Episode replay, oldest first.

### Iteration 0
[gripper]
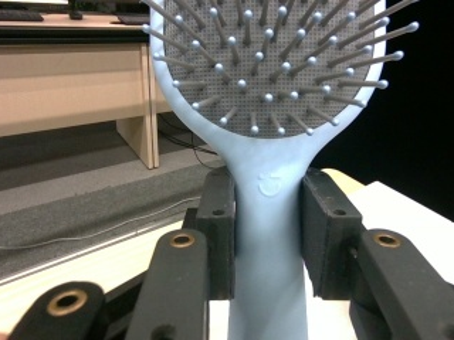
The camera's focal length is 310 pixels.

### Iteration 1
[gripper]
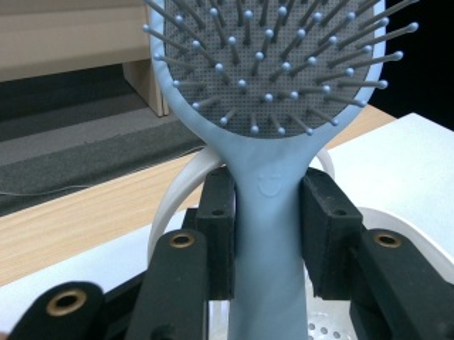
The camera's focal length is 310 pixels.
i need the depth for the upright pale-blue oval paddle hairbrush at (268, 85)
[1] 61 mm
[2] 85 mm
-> [2]
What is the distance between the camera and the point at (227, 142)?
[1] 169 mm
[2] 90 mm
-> [2]
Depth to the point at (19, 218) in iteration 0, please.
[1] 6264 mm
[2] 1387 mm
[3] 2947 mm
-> [2]
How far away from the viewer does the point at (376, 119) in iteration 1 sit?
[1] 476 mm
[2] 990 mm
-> [1]
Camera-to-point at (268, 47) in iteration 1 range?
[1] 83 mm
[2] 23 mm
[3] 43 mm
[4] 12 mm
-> [1]
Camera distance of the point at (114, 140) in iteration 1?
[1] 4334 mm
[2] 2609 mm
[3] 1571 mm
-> [3]
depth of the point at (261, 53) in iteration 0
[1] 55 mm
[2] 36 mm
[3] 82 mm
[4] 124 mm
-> [3]
